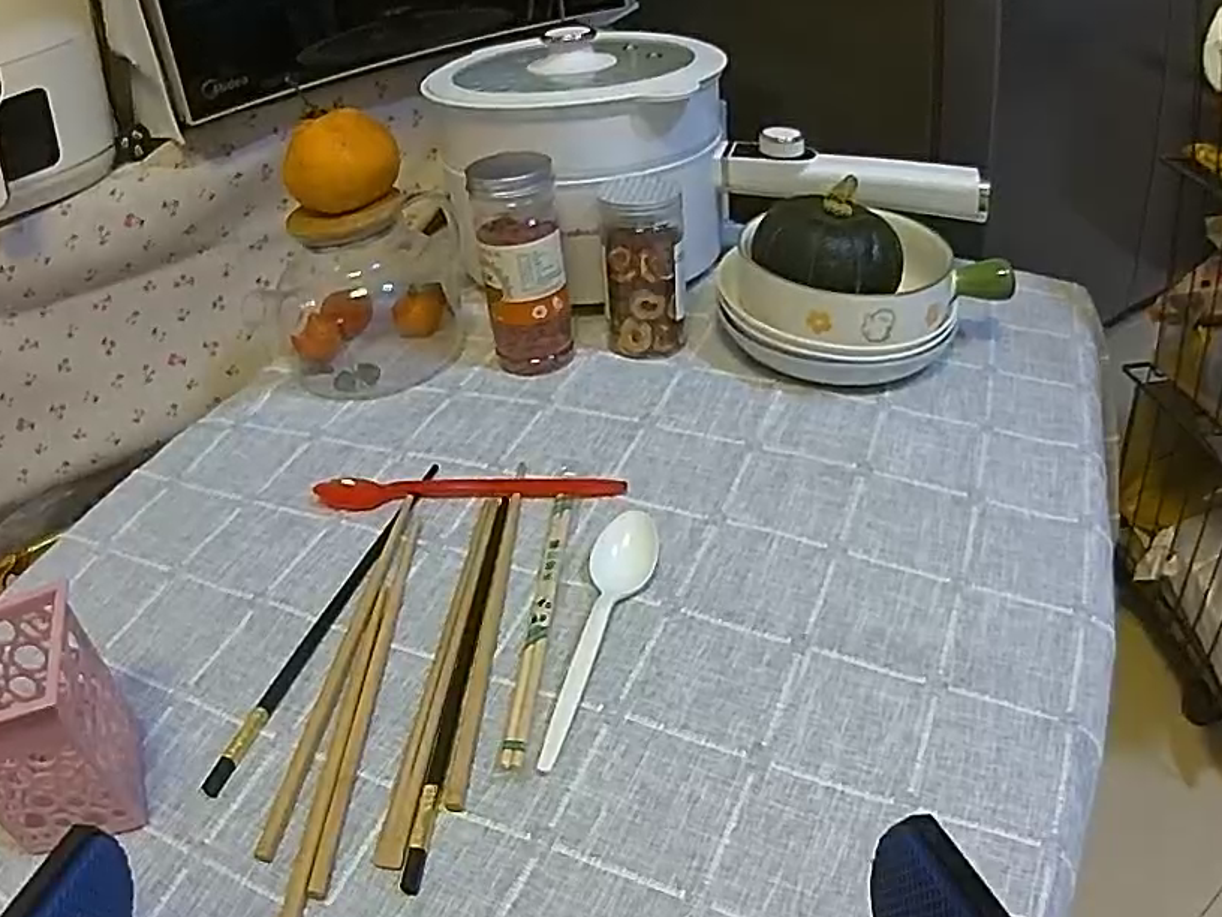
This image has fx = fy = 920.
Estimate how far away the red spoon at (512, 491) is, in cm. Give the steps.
Real span ≈ 19.1 cm
Edge pixels: (313, 493), (625, 491)
Apparent span = √((625 - 313)² + (493 - 491)²) = 312 px
Distance from the camera = focal length · real span / apparent span = 920 · 19.1 / 312 = 56.3 cm
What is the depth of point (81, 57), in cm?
66.9
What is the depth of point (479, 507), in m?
0.538
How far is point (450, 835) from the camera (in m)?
0.388
